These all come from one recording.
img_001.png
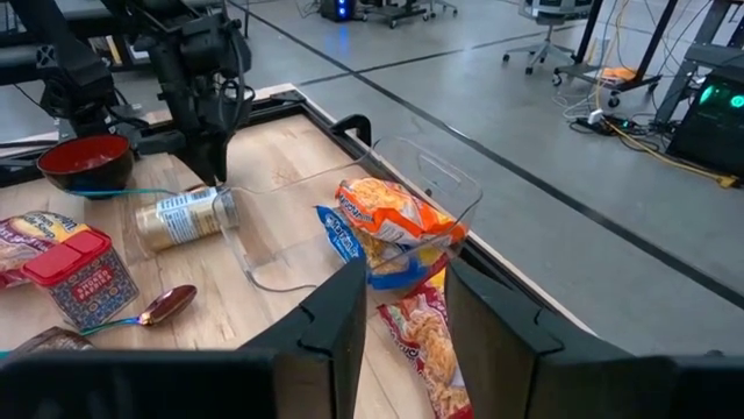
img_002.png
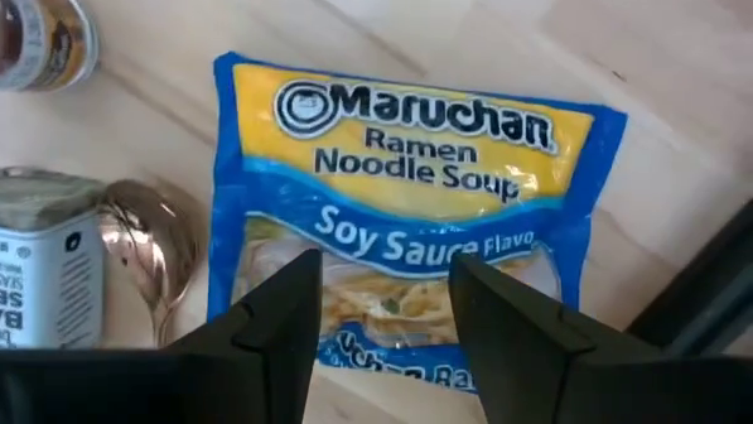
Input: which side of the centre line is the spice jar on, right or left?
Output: left
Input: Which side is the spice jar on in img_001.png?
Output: left
